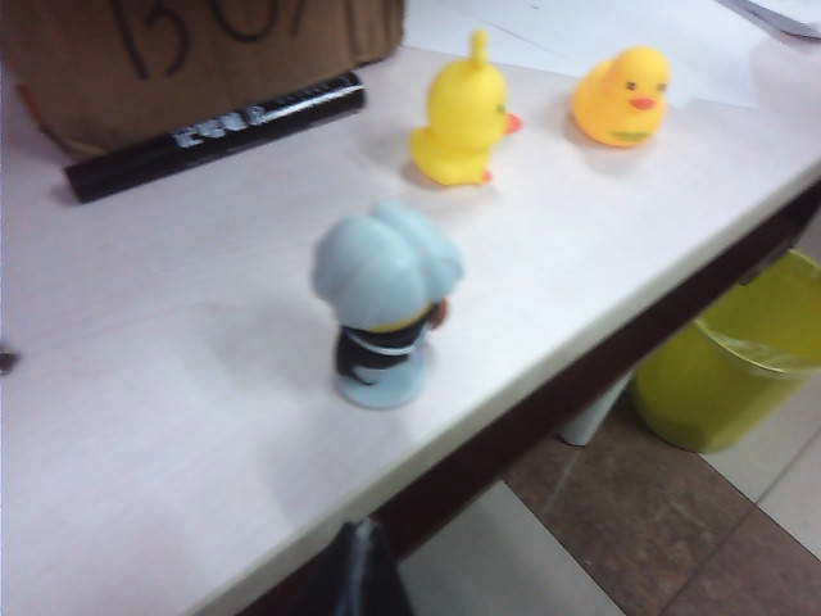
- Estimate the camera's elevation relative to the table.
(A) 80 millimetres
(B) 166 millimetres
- B
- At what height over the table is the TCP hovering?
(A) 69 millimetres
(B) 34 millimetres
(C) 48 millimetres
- A
